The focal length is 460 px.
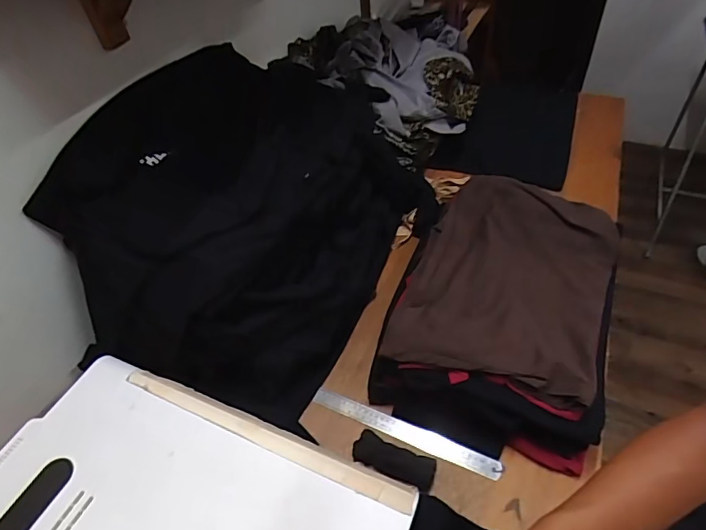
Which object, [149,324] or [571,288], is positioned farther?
[571,288]

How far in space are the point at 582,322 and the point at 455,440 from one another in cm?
30.2

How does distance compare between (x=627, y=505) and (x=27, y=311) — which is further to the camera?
(x=27, y=311)

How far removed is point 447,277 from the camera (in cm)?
85.1

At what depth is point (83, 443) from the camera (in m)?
0.595

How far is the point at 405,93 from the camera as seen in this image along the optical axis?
1.124 metres

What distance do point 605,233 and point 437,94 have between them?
0.554 metres

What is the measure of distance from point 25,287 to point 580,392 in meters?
0.901

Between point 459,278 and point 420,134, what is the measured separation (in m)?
0.472

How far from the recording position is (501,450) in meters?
0.716

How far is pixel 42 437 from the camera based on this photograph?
608 mm

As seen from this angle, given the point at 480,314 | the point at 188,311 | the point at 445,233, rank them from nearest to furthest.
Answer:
the point at 188,311, the point at 480,314, the point at 445,233

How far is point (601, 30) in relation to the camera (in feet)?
7.705

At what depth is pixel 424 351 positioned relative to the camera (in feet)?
2.338

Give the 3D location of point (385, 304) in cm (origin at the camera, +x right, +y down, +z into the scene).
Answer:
(6.7, 8.1, 95.5)

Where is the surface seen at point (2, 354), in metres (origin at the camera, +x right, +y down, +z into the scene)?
(-0.591, 0.150, 0.776)

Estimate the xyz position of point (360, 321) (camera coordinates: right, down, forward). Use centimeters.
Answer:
(1.4, 11.3, 91.0)

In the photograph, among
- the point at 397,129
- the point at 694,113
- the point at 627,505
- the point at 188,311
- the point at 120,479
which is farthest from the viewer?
the point at 694,113

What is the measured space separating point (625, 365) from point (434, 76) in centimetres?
124.4

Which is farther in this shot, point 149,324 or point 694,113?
point 694,113

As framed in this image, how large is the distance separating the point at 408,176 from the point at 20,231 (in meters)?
0.795

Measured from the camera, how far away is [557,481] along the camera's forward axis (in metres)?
0.682

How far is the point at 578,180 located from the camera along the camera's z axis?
123.5 cm
